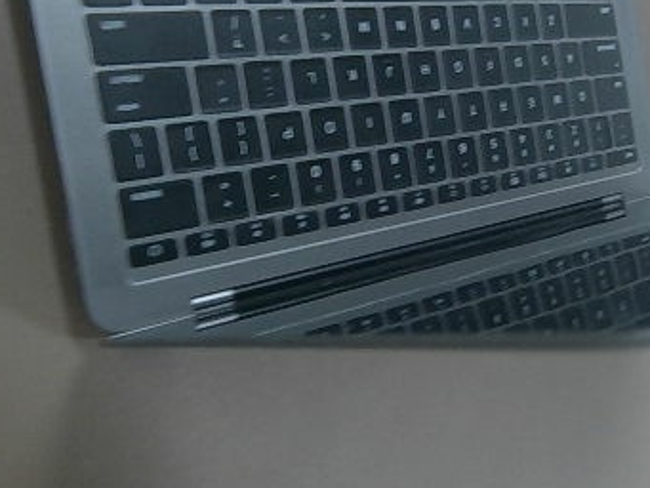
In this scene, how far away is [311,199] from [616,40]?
0.682 ft

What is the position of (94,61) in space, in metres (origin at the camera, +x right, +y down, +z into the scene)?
(-0.073, -0.058, 0.287)

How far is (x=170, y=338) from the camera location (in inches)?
10.95

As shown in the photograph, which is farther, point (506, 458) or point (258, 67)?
point (506, 458)

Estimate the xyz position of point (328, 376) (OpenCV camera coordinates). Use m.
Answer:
(0.002, 0.051, 0.341)

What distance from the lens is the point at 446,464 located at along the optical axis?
37.2 centimetres

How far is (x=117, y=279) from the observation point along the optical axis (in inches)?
11.33

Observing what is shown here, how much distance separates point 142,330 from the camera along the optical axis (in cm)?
29.2

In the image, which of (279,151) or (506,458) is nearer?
(279,151)

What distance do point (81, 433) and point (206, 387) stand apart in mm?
44

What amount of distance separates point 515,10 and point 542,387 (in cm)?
17.5

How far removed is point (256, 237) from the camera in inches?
12.42

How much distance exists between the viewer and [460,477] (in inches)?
14.79

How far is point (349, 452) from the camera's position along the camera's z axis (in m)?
0.345

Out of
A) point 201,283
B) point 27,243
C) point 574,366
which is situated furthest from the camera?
point 574,366

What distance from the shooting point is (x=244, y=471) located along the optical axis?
31.9 centimetres

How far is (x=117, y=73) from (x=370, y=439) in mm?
168

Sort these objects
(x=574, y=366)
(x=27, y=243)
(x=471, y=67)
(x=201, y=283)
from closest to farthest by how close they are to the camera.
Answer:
(x=27, y=243) → (x=201, y=283) → (x=471, y=67) → (x=574, y=366)

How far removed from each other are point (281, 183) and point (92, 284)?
7.6 centimetres

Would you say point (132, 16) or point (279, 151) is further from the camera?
point (279, 151)

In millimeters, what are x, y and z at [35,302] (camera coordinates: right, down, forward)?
(-88, 18, 281)

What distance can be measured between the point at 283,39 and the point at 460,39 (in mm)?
89

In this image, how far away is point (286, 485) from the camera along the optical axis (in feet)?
1.077
